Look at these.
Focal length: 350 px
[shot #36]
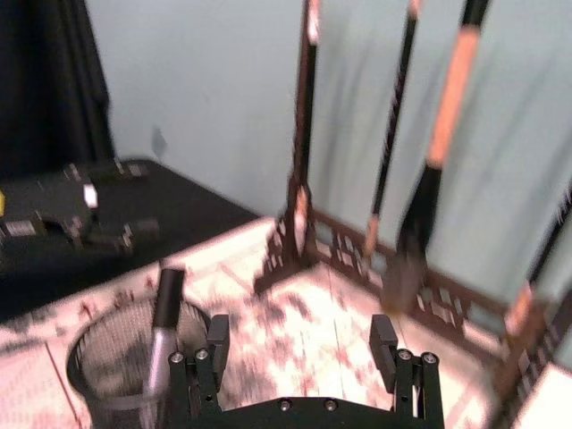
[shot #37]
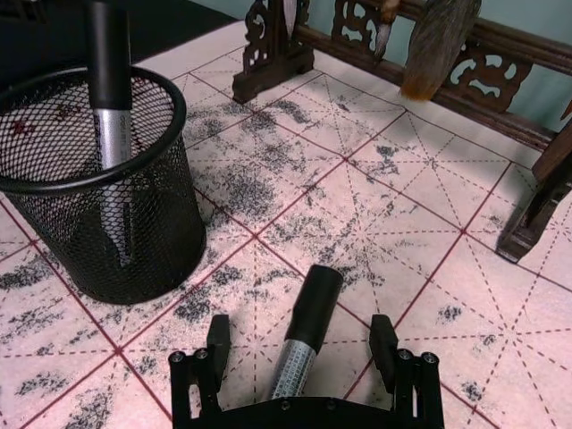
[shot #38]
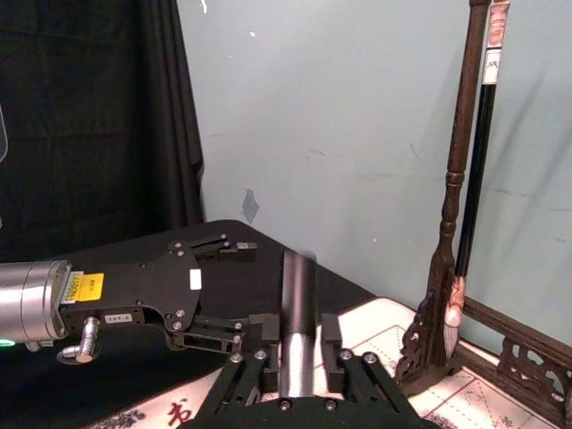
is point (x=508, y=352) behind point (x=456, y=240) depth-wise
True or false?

false

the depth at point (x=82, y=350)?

243 millimetres

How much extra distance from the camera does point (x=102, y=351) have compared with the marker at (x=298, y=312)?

227 millimetres

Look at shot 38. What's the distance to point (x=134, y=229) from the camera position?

892 millimetres

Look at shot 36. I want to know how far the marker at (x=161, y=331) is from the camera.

237 millimetres

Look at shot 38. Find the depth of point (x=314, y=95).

518 millimetres

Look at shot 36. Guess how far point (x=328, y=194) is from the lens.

482 millimetres

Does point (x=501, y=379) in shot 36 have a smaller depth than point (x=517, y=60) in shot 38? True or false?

true

